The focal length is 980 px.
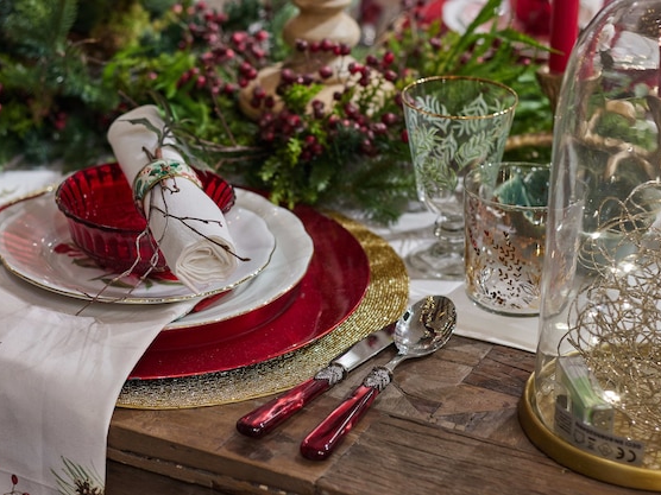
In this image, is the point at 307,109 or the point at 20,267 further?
the point at 307,109

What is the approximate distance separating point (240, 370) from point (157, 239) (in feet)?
0.44

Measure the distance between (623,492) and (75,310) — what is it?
0.46 metres

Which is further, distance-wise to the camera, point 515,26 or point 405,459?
point 515,26

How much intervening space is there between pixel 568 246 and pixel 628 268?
0.05 meters

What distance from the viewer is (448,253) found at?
3.35 ft

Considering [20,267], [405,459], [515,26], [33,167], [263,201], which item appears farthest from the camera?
[515,26]

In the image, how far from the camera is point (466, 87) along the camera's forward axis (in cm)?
103

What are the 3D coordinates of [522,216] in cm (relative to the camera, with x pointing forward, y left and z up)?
(87, -17, 3)

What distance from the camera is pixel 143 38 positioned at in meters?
1.46

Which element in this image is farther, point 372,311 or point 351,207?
point 351,207

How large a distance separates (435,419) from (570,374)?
112 mm

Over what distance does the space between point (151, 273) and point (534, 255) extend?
1.13 ft

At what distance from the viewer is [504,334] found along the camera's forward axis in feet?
2.82

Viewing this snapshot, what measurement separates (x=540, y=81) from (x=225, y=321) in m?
0.48

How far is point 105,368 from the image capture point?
0.76 m

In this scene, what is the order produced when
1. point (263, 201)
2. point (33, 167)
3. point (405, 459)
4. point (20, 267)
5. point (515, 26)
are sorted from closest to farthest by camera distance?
point (405, 459), point (20, 267), point (263, 201), point (33, 167), point (515, 26)

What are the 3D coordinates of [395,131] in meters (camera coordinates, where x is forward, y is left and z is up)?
(1.16, -0.08, 0.14)

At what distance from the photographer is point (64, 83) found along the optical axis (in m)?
1.27

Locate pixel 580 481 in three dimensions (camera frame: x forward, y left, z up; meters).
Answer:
(0.67, -0.17, -0.16)

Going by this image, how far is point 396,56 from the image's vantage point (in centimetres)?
137

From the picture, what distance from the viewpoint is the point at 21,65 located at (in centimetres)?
133

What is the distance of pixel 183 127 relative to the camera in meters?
0.99
